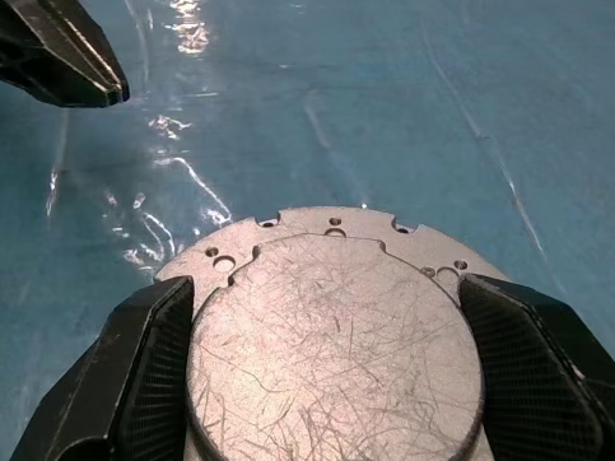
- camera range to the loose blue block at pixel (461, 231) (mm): no loose blue block in view
- straight-line distance point (82, 395) to point (144, 315) (mm): 18
- point (282, 344) depth (mm): 88
- the flat round scratched lid at pixel (332, 372) z distance from camera (mm): 84
